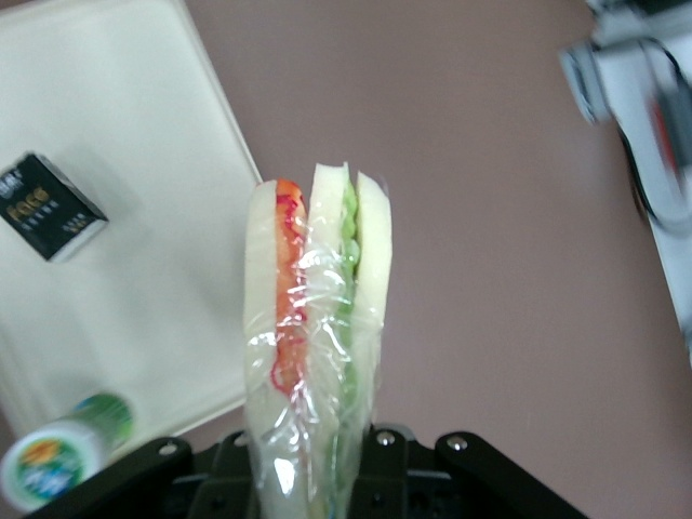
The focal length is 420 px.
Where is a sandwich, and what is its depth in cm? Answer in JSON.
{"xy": [314, 324], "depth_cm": 12.3}
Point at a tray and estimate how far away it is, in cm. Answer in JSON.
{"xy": [119, 130], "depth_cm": 36.3}
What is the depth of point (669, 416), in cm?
44.6
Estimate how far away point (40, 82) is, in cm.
35.3
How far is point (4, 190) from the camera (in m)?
0.32
